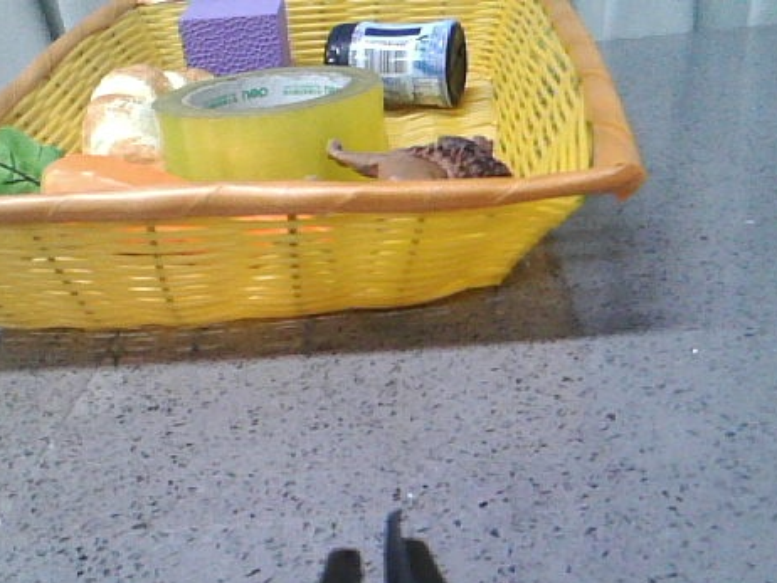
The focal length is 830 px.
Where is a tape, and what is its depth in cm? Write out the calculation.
Location: (273, 120)
Edge pixels: (161, 127), (384, 121)
Span in the image = √((384 - 161)² + (127 - 121)²) = 223 px
True span ≈ 10.4 cm
Distance from the camera = focal length · true span / span in the image = 830 · 10.4 / 223 = 38.7 cm
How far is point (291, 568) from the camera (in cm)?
21.1
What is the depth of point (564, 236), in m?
0.37
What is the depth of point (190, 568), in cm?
21.5
